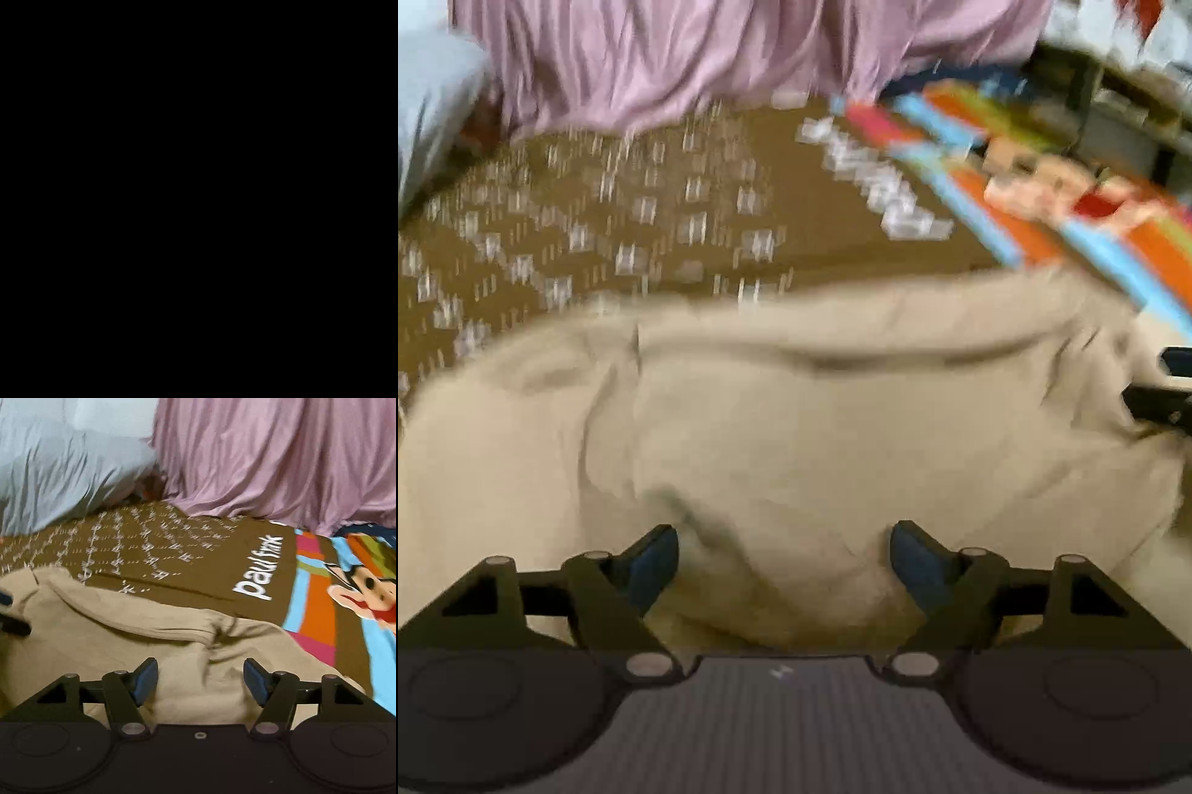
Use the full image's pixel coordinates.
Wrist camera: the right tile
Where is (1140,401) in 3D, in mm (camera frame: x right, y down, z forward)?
(159, -1, 164)

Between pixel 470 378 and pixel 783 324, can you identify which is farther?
pixel 470 378

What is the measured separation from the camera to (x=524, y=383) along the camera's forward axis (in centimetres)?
23.2

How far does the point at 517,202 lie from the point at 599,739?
22.72 inches

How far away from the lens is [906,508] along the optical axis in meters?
0.16

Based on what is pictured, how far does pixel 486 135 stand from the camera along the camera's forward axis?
787 millimetres

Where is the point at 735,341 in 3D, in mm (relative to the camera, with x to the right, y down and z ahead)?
(-25, -24, 193)

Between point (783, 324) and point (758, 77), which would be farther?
point (758, 77)

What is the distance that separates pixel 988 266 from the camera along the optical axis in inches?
15.00

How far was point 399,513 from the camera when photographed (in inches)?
6.13

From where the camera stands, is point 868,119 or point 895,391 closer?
point 895,391

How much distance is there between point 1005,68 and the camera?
0.95 meters

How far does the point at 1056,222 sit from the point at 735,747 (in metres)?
0.62

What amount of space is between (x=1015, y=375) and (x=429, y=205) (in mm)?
763

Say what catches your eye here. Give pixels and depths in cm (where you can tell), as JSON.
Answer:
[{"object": "dark shelf", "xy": [1145, 115]}, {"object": "brown patterned bedsheet", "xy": [632, 232], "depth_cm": 38.3}, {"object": "large beige garment", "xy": [808, 415], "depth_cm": 18.0}]

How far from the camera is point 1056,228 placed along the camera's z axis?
1.528 feet

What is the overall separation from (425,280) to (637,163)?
309mm

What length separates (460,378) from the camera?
23.0 centimetres
